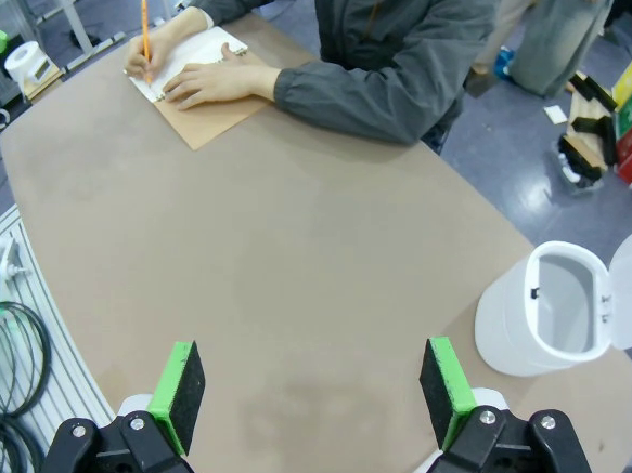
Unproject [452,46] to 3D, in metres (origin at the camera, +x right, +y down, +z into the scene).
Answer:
(0.199, -0.278, 0.505)

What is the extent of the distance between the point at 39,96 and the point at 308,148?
1.584 m

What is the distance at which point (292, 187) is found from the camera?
1.837ft

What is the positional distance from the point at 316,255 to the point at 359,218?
0.082 metres

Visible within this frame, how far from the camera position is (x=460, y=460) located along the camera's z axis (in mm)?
75

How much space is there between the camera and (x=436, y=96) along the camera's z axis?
524mm

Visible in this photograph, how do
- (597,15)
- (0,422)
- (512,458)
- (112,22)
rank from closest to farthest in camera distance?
(512,458), (0,422), (597,15), (112,22)

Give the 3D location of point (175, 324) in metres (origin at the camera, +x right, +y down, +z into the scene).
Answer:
(-0.180, 0.112, 0.475)

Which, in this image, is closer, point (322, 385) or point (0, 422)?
point (322, 385)

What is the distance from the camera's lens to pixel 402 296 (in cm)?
49.7

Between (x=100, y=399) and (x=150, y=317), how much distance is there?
230 mm

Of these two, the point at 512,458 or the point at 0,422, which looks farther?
the point at 0,422

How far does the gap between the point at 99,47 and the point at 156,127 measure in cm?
200.7

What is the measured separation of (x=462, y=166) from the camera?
66.43 inches

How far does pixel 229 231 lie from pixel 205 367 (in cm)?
18.6

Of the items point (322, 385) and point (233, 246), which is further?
point (233, 246)

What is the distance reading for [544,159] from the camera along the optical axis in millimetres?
1727

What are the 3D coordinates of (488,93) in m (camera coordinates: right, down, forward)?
(0.932, -0.776, 1.900)

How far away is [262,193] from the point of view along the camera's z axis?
1.822 feet

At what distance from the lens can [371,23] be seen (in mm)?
608

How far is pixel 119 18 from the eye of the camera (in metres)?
2.181

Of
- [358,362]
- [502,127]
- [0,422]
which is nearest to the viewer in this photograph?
[358,362]

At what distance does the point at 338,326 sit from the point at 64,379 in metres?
0.499
